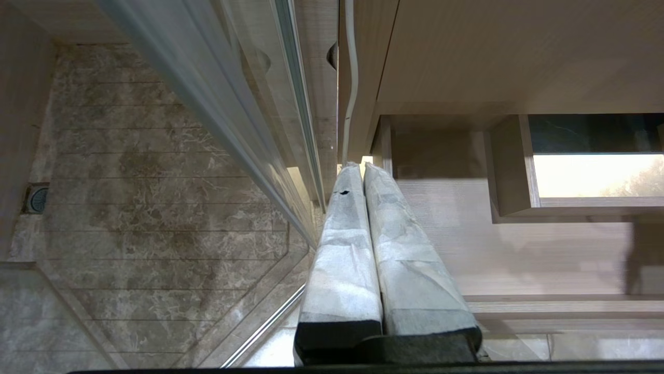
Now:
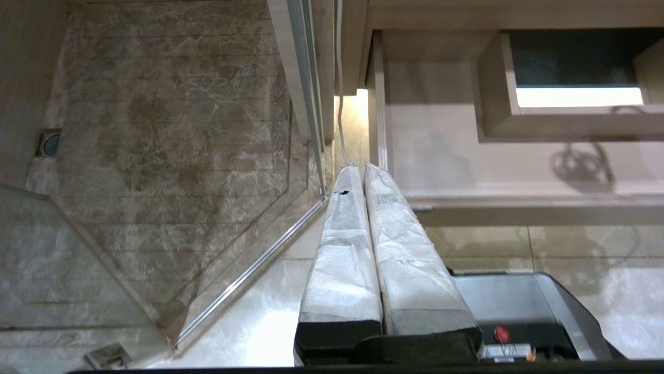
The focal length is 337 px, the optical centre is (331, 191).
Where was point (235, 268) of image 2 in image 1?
[233, 340]
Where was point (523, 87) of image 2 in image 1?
[540, 154]
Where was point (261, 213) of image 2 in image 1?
[259, 278]
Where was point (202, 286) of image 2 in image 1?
[197, 358]
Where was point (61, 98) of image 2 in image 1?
[49, 150]
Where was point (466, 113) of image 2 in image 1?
[478, 189]
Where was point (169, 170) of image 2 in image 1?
[162, 230]
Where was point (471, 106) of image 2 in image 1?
[484, 181]
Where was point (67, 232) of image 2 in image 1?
[54, 299]
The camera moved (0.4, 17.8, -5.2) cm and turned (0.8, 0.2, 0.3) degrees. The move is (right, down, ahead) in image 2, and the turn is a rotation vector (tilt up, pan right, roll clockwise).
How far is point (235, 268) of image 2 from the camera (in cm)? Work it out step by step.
Match in image 1: (233, 340)
Lens distortion: small
With the camera's turn undone = (233, 340) rotated by (-0.8, -0.2, -0.3) degrees = (232, 346)
Shift in y = 346 - 268 = 78 px
Pixels from centre = 346 - 191 = 155 px
Depth = (focal length * move down - pixels from centre * move ahead) / shift = (337 * 17.8 - 155 * (-5.2)) / 78 = (5998.6 - (-806)) / 78 = 6804.6 / 78 = 87.2 cm
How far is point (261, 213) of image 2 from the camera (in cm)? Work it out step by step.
Match in image 1: (259, 278)
Lens distortion: small
With the camera's turn undone = (259, 278) rotated by (-0.8, -0.2, -0.3) degrees = (258, 283)
Shift in y = 283 - 213 = 70 px
Pixels from centre = 283 - 191 = 92 px
Depth = (focal length * move down - pixels from centre * move ahead) / shift = (337 * 17.8 - 92 * (-5.2)) / 70 = (5998.6 - (-478.4)) / 70 = 6477 / 70 = 92.5 cm
